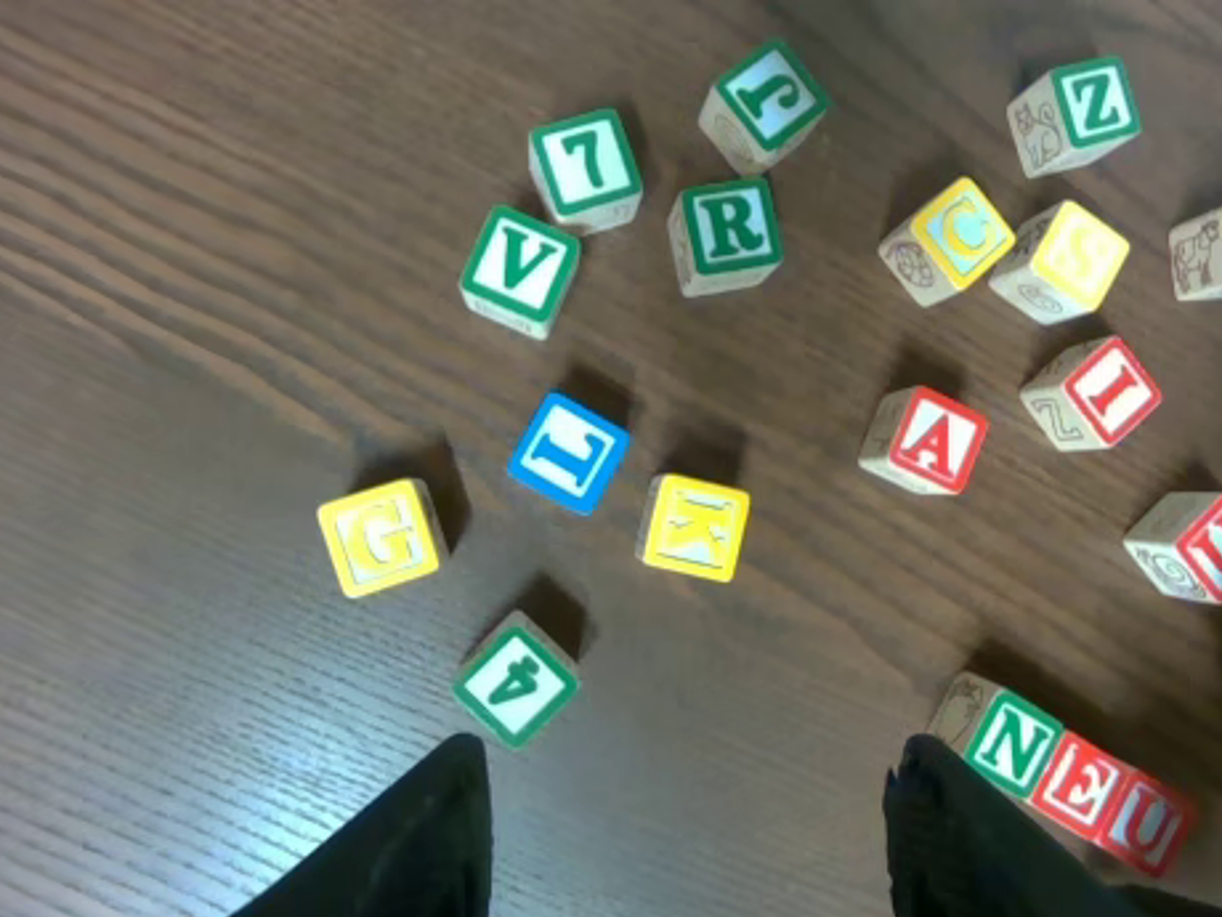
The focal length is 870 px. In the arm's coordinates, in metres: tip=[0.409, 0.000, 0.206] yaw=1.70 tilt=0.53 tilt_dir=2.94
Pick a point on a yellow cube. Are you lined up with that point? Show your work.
Yellow cube: at (378, 522)
Going straight down, the gripper lands at: (570, 598)
Gap right in the image ~ -0.060 m
Gap up in the image ~ 0.026 m
Image right, in the arm's axes = (cos(yaw), sin(yaw)) = (cos(1.70), sin(1.70)) = (-0.129, 0.992)
Image up, in the arm's axes = (-sin(yaw), cos(yaw)) = (-0.992, -0.129)
Move = gap right * image right + gap up * image up = -0.060 * (-0.129, 0.992) + 0.026 * (-0.992, -0.129) = (-0.018, -0.063) m
Target = tip + move = (0.409, 0.000) + (-0.018, -0.063) = (0.391, -0.063) m
Length of the move = sqrt((-0.018)**2 + (-0.063)**2) = 0.066 m
Lined up (within 0.02 m)? 0.066 >= 0.02, so no
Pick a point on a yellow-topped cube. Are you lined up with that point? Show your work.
Yellow-topped cube: at (1053, 277)
Going straight down, the gripper lands at: (570, 598)
Gap right in the image ~ 0.165 m
Gap up in the image ~ 0.113 m
Image right, in the arm's axes = (cos(yaw), sin(yaw)) = (cos(1.70), sin(1.70)) = (-0.129, 0.992)
Image up, in the arm's axes = (-sin(yaw), cos(yaw)) = (-0.992, -0.129)
Move = gap right * image right + gap up * image up = 0.165 * (-0.129, 0.992) + 0.113 * (-0.992, -0.129) = (-0.133, 0.149) m
Target = tip + move = (0.409, 0.000) + (-0.133, 0.149) = (0.276, 0.149) m
Length of the move = sqrt((-0.133)**2 + 0.149**2) = 0.200 m
Lined up (within 0.02 m)? 0.200 >= 0.02, so no
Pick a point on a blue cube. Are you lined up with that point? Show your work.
Blue cube: at (575, 447)
Going straight down, the gripper lands at: (570, 598)
Gap right in the image ~ 0.000 m
Gap up in the image ~ 0.050 m
Image right, in the arm's axes = (cos(yaw), sin(yaw)) = (cos(1.70), sin(1.70)) = (-0.129, 0.992)
Image up, in the arm's axes = (-sin(yaw), cos(yaw)) = (-0.992, -0.129)
Move = gap right * image right + gap up * image up = 0.000 * (-0.129, 0.992) + 0.050 * (-0.992, -0.129) = (-0.050, -0.006) m
Target = tip + move = (0.409, 0.000) + (-0.050, -0.006) = (0.359, -0.006) m
Length of the move = sqrt((-0.050)**2 + (-0.006)**2) = 0.050 m
Lined up (within 0.02 m)? 0.050 >= 0.02, so no
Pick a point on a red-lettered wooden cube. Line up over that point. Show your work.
Red-lettered wooden cube: at (1151, 819)
Going straight down, the gripper lands at: (570, 598)
Gap right in the image ~ 0.205 m
Gap up in the image ~ -0.078 m
Image right, in the arm's axes = (cos(yaw), sin(yaw)) = (cos(1.70), sin(1.70)) = (-0.129, 0.992)
Image up, in the arm's axes = (-sin(yaw), cos(yaw)) = (-0.992, -0.129)
Move = gap right * image right + gap up * image up = 0.205 * (-0.129, 0.992) + (-0.078) * (-0.992, -0.129) = (0.051, 0.213) m
Target = tip + move = (0.409, 0.000) + (0.051, 0.213) = (0.460, 0.213) m
Length of the move = sqrt(0.051**2 + 0.213**2) = 0.219 m
Already lined up (within 0.02 m)? 0.219 >= 0.02, so no
